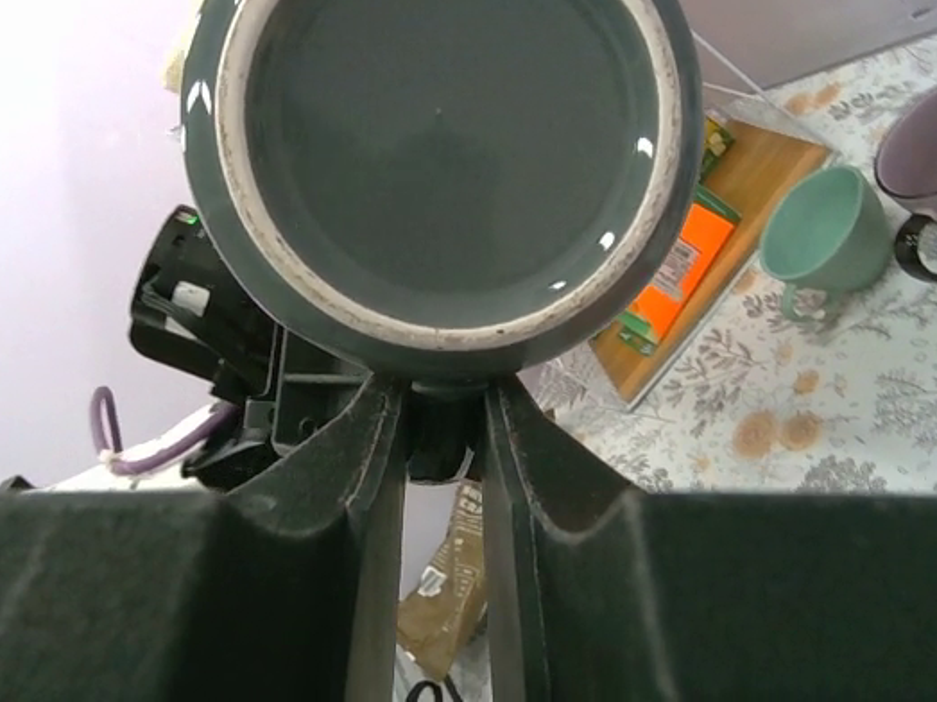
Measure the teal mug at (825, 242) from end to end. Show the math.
Real span ≈ 9.2 cm
Edge pixels: (794, 187), (853, 292)
Apparent span = sqrt((853 - 794)^2 + (292 - 187)^2) = 120 px
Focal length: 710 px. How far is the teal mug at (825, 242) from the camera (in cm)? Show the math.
Depth = focal length * real span / apparent span = 710 * 9.2 / 120 = 54.4 cm
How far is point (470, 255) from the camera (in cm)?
10.8
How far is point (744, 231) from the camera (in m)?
0.65
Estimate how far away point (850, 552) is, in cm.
3.2
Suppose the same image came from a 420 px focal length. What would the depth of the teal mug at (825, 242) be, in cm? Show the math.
Depth = focal length * real span / apparent span = 420 * 9.2 / 120 = 32.2 cm
